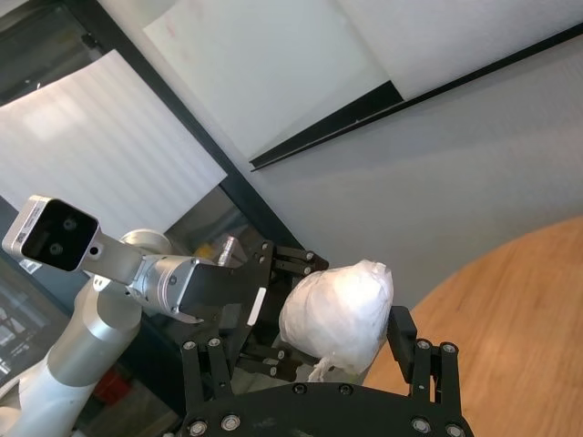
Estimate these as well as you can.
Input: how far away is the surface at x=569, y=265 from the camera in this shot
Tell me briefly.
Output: About 455 mm.
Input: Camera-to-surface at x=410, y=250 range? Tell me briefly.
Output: I'd estimate 1173 mm.
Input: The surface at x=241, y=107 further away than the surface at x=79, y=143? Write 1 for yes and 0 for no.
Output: 0
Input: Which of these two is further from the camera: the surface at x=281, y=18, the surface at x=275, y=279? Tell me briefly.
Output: I think the surface at x=281, y=18.
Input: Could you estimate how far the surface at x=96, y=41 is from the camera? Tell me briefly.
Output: Depth: 2047 mm.
